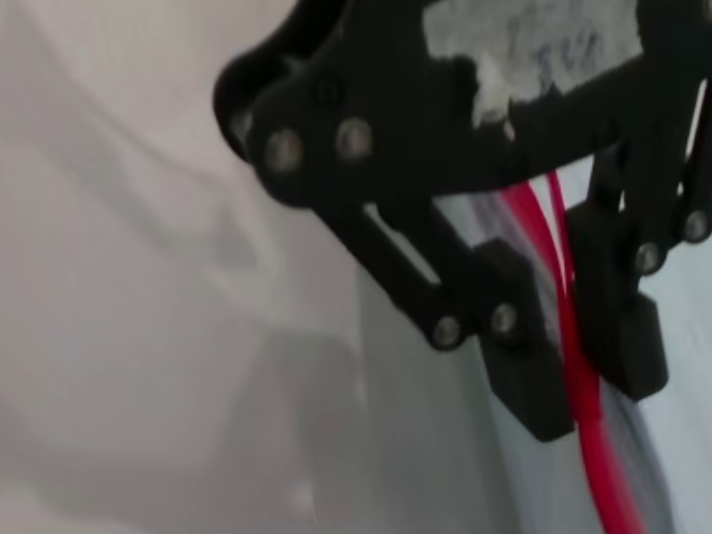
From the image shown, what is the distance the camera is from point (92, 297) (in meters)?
0.231

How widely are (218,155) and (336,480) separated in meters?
0.084

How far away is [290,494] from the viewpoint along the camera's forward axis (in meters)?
0.238

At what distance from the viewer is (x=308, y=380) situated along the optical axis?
0.253 metres

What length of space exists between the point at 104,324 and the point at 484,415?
0.103 metres

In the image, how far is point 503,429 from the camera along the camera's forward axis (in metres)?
0.277

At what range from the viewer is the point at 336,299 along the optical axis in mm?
267

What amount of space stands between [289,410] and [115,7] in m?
0.106

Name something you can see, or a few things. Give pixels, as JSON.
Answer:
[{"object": "zipper", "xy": [619, 526]}]

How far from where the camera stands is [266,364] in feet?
0.814

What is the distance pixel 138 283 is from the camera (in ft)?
0.781

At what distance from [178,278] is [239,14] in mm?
82

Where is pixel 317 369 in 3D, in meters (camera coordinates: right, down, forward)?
(-0.009, 0.025, 0.255)

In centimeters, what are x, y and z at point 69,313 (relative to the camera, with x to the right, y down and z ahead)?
(-5.9, 1.0, 22.7)

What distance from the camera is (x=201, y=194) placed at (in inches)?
10.11
